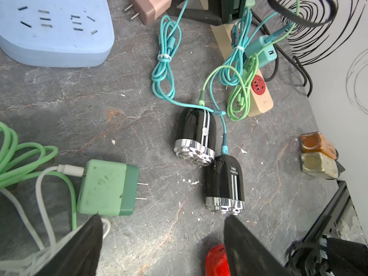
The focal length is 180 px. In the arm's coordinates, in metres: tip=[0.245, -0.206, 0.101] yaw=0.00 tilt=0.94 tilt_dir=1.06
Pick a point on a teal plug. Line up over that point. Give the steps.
Teal plug: at (266, 53)
Going straight down, the gripper lands at: (120, 206)
Gap right in the image ≈ 0.204 m
Gap up in the image ≈ 0.198 m
Image right, in the arm's axes = (cos(yaw), sin(yaw)) = (cos(0.00), sin(0.00)) = (1.000, 0.000)
Image up, in the arm's axes = (-sin(yaw), cos(yaw)) = (0.000, 1.000)
Move = gap right × image right + gap up × image up = 0.204 × (1.000, 0.000) + 0.198 × (0.000, 1.000) = (0.204, 0.198) m
Goal = tip + move = (0.245, -0.206) + (0.204, 0.198) = (0.449, -0.008) m
Length of the move = √(0.204² + 0.198²) = 0.284 m
Lined up to begin with (within 0.02 m)? 0.284 ≥ 0.02, so no
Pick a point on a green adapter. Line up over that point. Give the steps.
Green adapter: at (107, 192)
Going straight down, the gripper lands at: (120, 206)
Gap right in the image ≈ -0.011 m
Gap up in the image ≈ 0.011 m
Image right, in the arm's axes = (cos(yaw), sin(yaw)) = (cos(0.00), sin(0.00)) = (1.000, 0.000)
Image up, in the arm's axes = (-sin(yaw), cos(yaw)) = (0.000, 1.000)
Move = gap right × image right + gap up × image up = -0.011 × (1.000, 0.000) + 0.011 × (0.000, 1.000) = (-0.011, 0.011) m
Goal = tip + move = (0.245, -0.206) + (-0.011, 0.011) = (0.234, -0.195) m
Length of the move = √((-0.011)² + 0.011²) = 0.016 m
Lined up to begin with (within 0.02 m)? 0.016 < 0.02, so yes
